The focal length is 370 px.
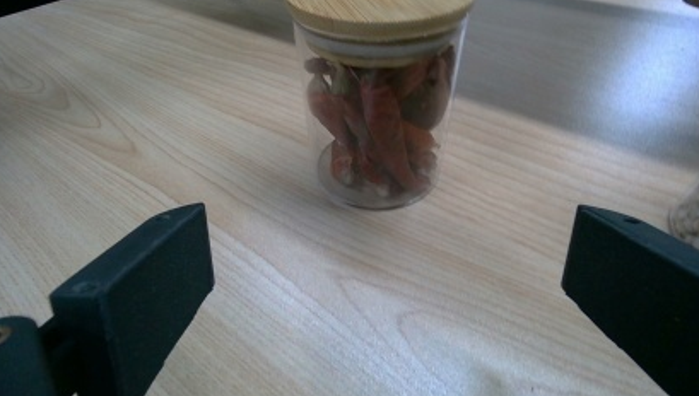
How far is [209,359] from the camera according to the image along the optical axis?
0.441 ft

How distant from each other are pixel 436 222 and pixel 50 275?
171 millimetres

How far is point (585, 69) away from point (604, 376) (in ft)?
0.726

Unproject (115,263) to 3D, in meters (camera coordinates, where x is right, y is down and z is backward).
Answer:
(-0.040, 0.011, -0.064)

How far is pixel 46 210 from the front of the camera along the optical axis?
0.608ft

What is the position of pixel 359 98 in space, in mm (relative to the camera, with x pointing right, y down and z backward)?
(4, -38, -142)

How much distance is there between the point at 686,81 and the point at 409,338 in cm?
27.4

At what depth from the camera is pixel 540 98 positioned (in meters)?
0.242

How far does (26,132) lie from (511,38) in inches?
13.84

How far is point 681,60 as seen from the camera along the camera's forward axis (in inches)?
10.69

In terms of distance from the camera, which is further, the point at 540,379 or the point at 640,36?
the point at 640,36

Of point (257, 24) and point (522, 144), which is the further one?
point (257, 24)

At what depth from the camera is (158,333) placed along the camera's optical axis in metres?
0.071

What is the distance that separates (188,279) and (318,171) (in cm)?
10.9

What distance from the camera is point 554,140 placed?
0.703 feet

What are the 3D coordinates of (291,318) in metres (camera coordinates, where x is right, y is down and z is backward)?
(-0.023, 0.047, -0.145)

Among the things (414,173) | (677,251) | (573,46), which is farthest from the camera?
(573,46)

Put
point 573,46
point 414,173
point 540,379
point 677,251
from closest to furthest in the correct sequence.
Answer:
point 677,251 < point 540,379 < point 414,173 < point 573,46

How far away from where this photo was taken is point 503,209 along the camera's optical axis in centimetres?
18.1

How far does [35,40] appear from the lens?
0.327m

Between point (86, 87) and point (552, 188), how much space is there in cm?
31.3

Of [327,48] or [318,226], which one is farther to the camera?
[318,226]

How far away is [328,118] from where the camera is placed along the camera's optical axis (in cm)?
15.4
